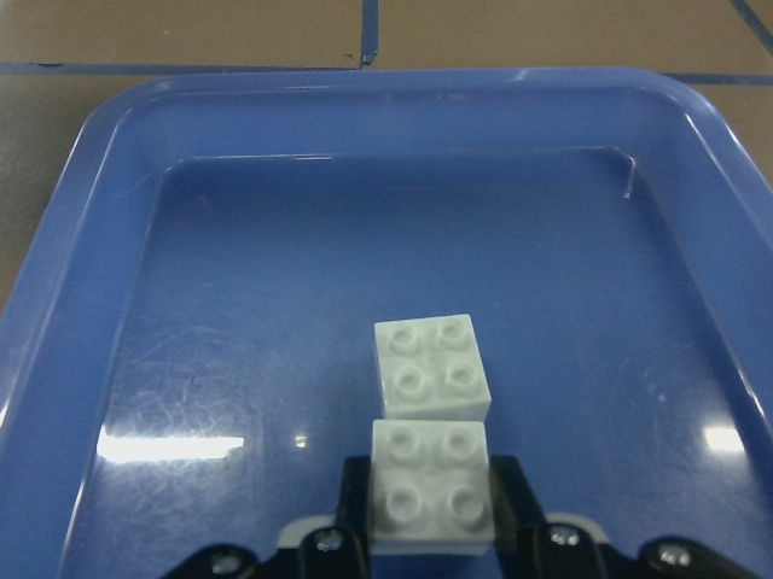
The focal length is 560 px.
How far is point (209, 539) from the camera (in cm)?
16.2
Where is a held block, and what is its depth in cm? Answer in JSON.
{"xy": [430, 481], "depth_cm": 15.0}
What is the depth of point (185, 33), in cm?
33.3
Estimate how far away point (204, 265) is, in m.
0.224
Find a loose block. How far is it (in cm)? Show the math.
Position in the image: (430, 366)
Opposite edges: (379, 376), (482, 366)
Size in the image = sqrt((482 - 379)**2 + (376 - 366)**2) = 103 px
Real size ~ 3.1 cm
Distance from the camera = focal length * real size / size in the image = 560 * 3.1 / 103 = 16.9 cm
